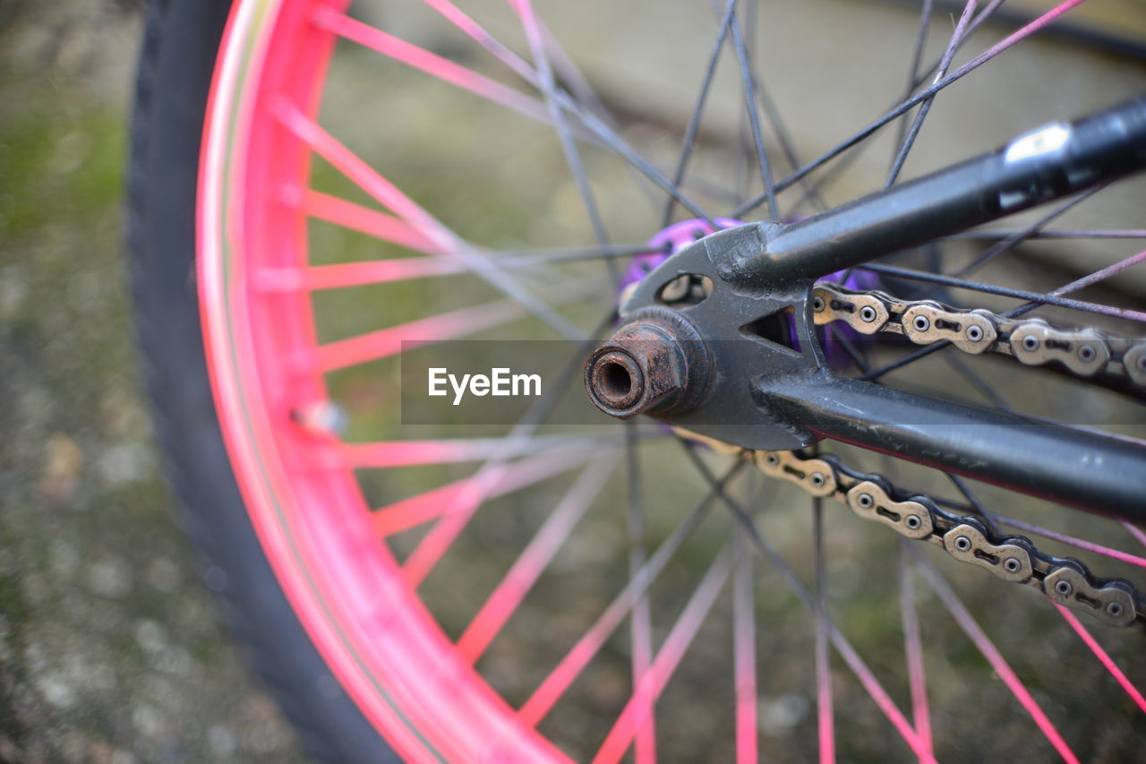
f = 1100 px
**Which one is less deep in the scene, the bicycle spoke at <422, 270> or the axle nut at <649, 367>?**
axle nut

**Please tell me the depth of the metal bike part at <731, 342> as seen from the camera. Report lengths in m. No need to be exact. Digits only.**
0.30

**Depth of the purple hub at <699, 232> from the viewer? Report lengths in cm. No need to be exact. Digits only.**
33

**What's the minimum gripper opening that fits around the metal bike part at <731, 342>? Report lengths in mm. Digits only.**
64

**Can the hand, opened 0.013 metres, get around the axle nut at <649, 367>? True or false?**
False.

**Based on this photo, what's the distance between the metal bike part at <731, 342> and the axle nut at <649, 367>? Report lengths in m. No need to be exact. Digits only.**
0.03

